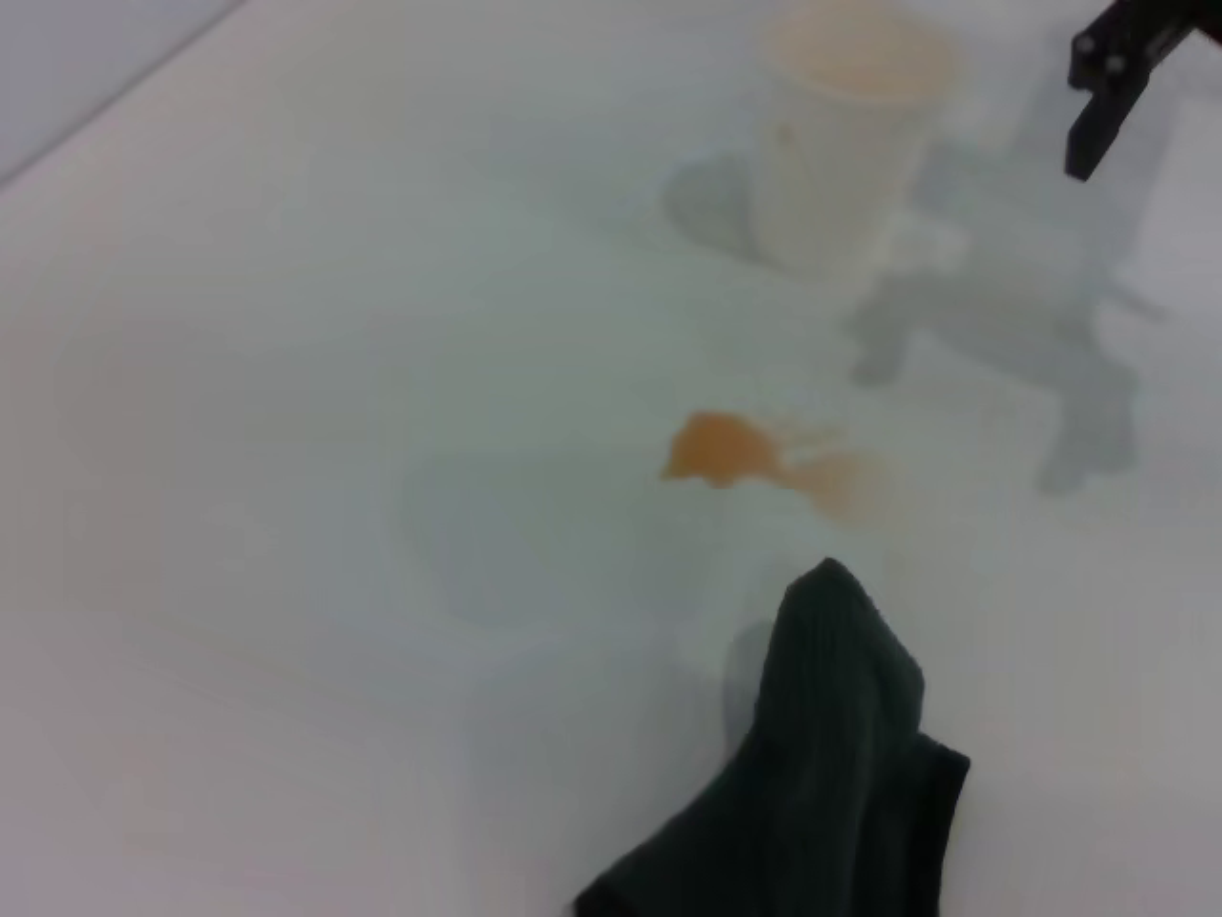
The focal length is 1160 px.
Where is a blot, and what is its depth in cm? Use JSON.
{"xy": [718, 447], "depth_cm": 38.4}
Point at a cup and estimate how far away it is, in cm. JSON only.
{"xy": [863, 71], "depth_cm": 43.0}
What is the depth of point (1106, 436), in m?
0.40
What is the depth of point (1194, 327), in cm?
44.7
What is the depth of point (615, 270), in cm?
43.9
